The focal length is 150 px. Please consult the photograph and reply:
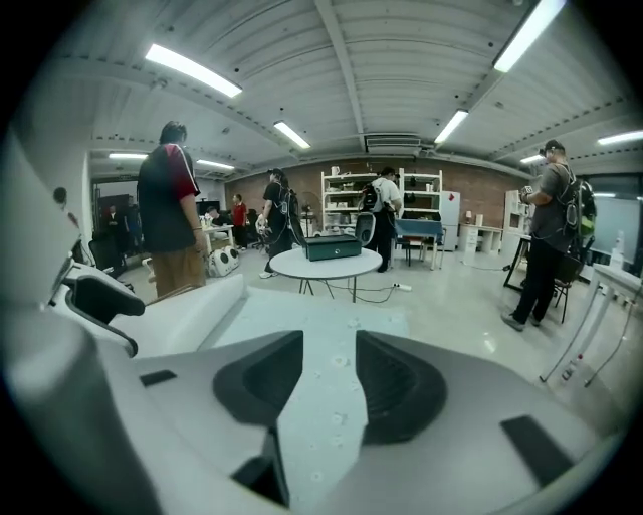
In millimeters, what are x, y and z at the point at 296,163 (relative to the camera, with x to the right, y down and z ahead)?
(-952, -2878, 4256)

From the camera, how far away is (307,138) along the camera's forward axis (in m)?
3.246

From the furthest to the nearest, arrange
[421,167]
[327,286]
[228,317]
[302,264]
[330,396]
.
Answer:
[421,167]
[327,286]
[302,264]
[228,317]
[330,396]

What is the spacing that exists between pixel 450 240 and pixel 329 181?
3.631 m

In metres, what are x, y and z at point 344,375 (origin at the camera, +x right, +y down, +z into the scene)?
(0.021, 0.152, 0.163)

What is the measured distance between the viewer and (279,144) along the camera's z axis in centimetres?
320.3

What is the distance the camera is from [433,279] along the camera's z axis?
191.0 centimetres

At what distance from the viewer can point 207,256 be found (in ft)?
6.968

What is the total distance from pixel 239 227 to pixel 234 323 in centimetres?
410.5

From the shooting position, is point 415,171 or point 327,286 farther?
point 415,171

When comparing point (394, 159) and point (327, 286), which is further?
point (394, 159)

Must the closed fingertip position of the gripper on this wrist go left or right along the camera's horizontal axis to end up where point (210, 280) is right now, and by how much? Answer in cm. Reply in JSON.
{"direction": "left", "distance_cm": 178.1}

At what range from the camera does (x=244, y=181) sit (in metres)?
4.865

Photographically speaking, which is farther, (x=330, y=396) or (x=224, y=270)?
(x=224, y=270)

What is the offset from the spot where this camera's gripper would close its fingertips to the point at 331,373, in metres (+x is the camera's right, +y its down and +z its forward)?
(0.012, 0.099, 0.060)

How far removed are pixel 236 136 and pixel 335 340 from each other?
4.377 meters

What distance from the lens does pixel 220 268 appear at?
207.2 cm

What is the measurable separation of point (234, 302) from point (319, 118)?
3.569 m

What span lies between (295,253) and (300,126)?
11.328 feet

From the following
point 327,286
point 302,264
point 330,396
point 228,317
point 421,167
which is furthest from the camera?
point 421,167

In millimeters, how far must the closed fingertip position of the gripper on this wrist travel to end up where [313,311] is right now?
201

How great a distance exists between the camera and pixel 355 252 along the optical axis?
0.661m

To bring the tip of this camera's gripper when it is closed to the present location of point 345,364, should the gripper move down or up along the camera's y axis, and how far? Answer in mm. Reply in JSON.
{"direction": "down", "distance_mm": 94}

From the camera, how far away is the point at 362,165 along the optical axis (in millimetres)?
3880

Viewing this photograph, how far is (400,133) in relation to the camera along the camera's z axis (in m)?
2.623

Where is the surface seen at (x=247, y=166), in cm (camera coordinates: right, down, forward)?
(-273.5, -306.3, 441.2)

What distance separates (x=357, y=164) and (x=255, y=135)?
2772 millimetres
